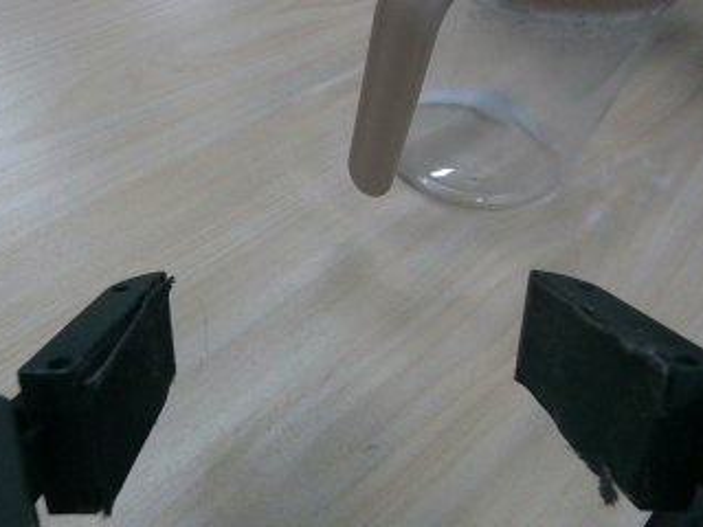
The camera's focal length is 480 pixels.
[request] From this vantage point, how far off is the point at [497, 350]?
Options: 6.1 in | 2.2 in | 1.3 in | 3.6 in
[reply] 6.1 in
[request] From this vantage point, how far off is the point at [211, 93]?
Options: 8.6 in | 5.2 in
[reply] 8.6 in
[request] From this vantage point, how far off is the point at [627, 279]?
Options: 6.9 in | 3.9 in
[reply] 6.9 in
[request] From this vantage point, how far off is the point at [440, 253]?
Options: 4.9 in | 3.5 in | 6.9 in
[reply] 6.9 in
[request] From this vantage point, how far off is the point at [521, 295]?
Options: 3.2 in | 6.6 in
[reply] 6.6 in
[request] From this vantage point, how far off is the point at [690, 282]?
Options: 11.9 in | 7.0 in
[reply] 7.0 in
